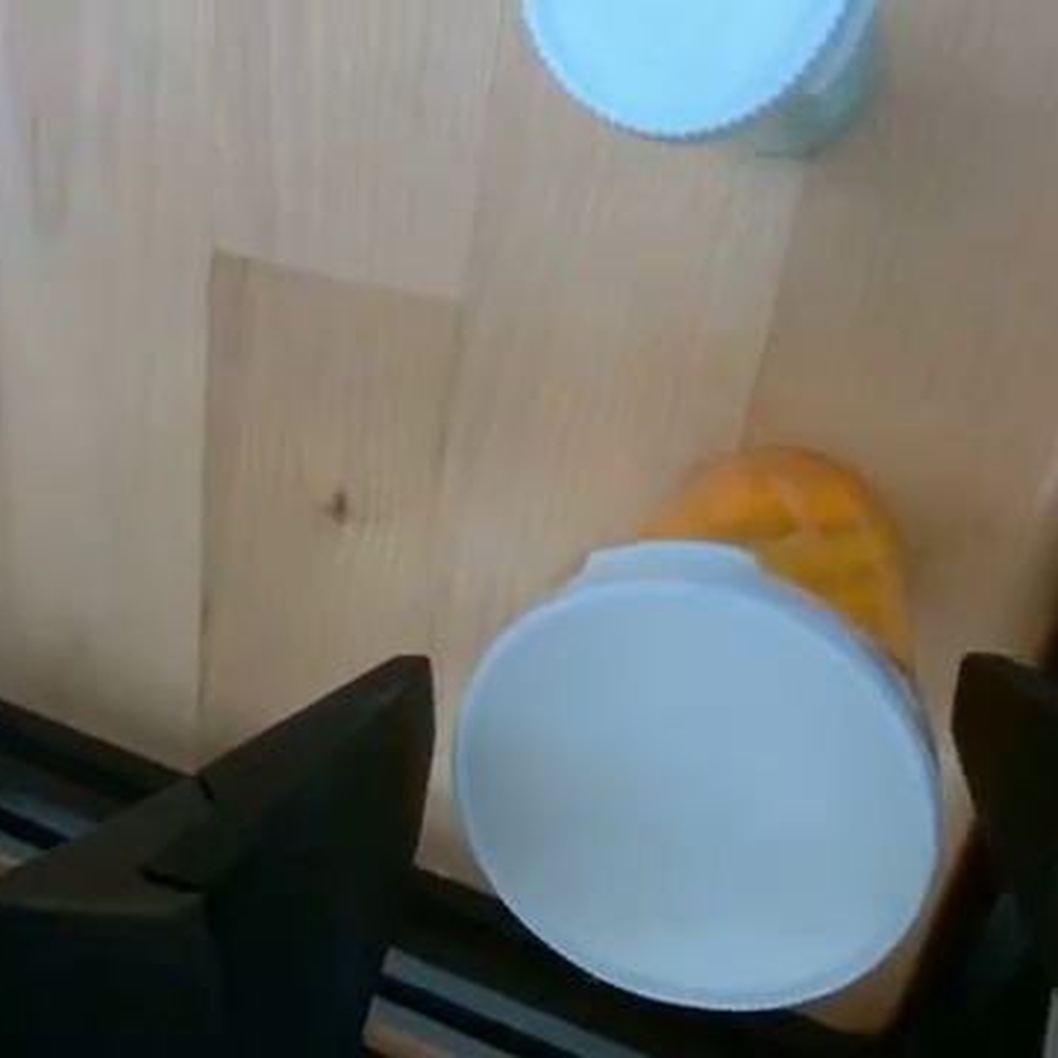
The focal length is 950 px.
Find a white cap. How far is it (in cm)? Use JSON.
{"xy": [697, 762], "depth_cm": 8.3}
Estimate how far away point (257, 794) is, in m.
0.070
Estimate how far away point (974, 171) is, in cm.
12.3
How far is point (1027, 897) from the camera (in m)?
0.086
